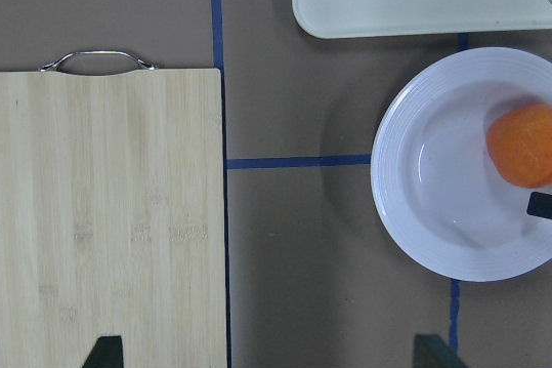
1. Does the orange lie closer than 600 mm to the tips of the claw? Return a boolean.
True
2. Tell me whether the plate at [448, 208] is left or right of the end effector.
Right
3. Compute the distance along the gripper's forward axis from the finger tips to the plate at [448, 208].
About 320 mm
